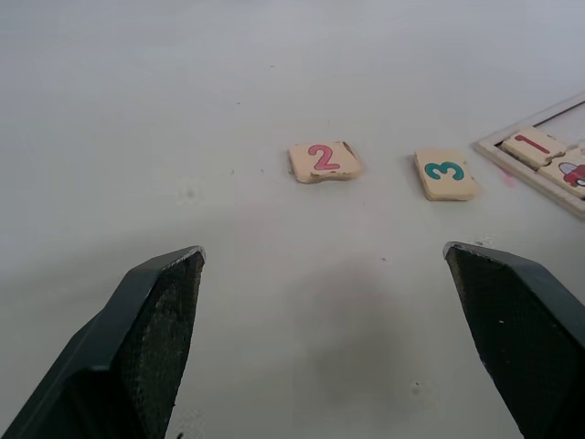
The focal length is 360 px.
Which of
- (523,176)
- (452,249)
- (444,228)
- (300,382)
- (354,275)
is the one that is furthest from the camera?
(523,176)

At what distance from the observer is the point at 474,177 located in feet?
0.660

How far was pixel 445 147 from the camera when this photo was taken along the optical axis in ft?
0.710

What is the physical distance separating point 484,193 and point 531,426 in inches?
5.86

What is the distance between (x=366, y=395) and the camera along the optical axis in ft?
0.380

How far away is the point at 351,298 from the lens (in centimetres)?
13.9

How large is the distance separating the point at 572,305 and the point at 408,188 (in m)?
0.130

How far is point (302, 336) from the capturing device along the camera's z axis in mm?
128

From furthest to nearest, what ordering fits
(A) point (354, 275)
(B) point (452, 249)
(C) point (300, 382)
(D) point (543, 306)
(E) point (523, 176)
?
(E) point (523, 176), (A) point (354, 275), (C) point (300, 382), (B) point (452, 249), (D) point (543, 306)

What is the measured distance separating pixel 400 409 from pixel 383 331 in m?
0.026

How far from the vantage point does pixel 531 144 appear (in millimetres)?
219

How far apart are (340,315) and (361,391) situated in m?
0.028

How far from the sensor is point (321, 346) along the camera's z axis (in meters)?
0.126

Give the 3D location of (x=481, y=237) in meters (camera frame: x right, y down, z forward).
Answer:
(0.090, 0.009, 0.171)

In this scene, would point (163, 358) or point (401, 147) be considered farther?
point (401, 147)

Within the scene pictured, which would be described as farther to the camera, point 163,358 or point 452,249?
point 452,249

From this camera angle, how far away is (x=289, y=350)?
12.4cm

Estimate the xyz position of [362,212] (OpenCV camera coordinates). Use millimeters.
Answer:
(34, -3, 174)

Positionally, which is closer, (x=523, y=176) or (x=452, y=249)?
(x=452, y=249)

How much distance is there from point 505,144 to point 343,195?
11.7cm

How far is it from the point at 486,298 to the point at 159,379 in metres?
0.073

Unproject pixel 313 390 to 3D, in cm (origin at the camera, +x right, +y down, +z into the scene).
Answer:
(0.7, 5.6, 11.6)

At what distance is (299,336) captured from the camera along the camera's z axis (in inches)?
5.04
